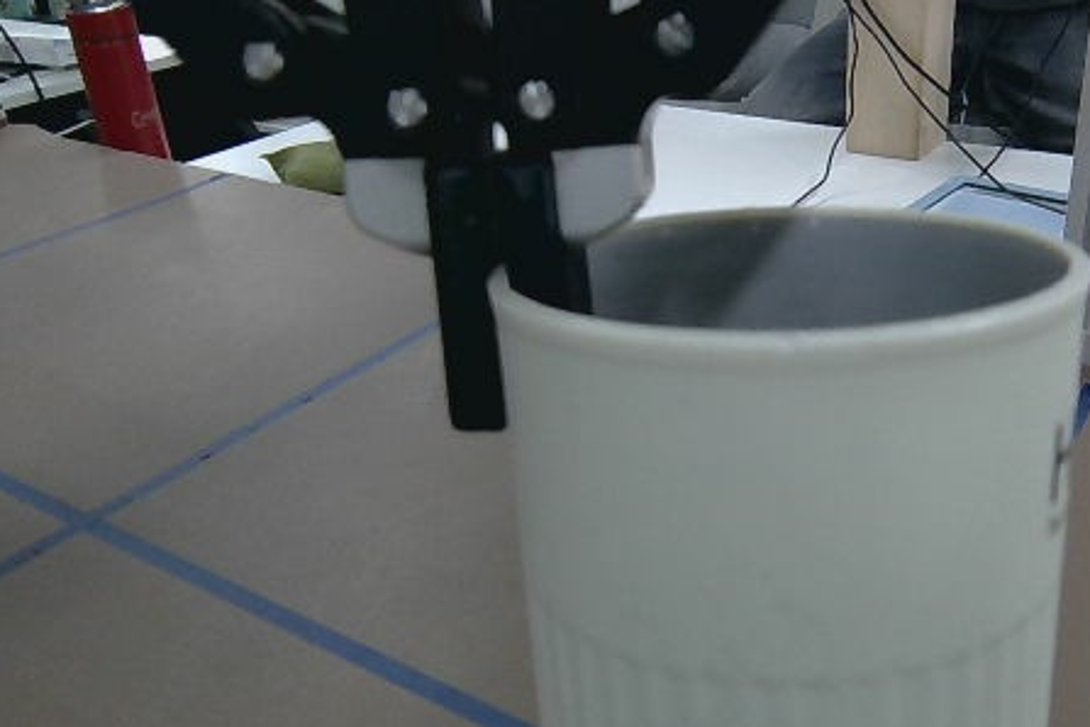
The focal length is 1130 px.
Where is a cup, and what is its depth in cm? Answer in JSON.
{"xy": [791, 457], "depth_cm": 12.6}
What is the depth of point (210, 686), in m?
0.450
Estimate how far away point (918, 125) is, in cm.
129.4
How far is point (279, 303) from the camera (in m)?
0.780
